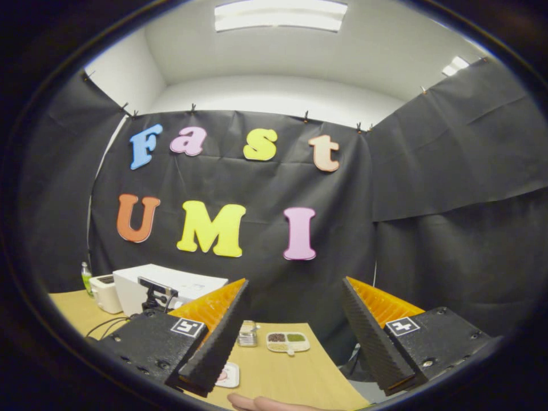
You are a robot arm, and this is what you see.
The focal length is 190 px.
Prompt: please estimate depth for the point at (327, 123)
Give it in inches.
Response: 44.4 inches.

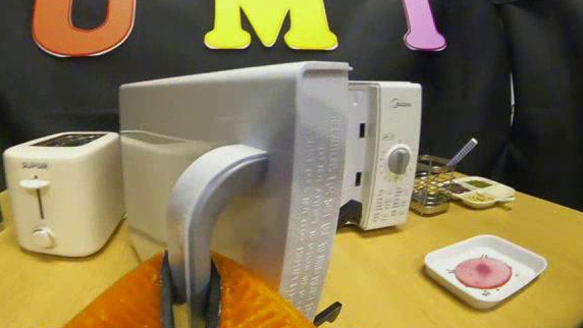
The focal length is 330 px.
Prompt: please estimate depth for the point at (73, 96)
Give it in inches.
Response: 24.0 inches.

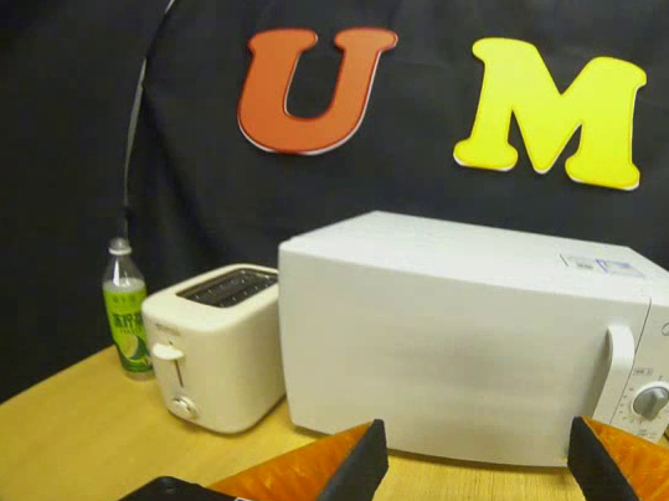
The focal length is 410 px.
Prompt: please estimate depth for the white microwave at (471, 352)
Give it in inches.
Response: 11.8 inches.

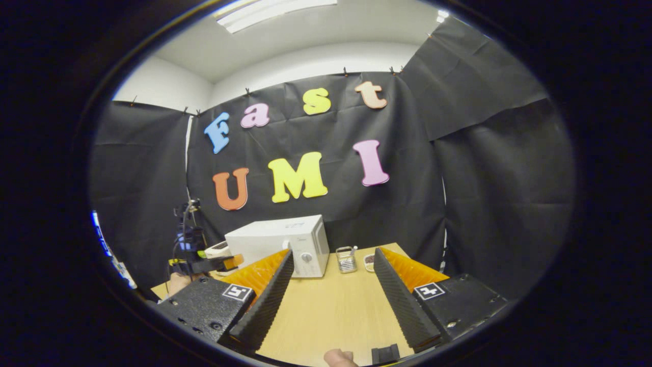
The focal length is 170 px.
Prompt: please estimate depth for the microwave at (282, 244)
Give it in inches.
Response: 21.3 inches.

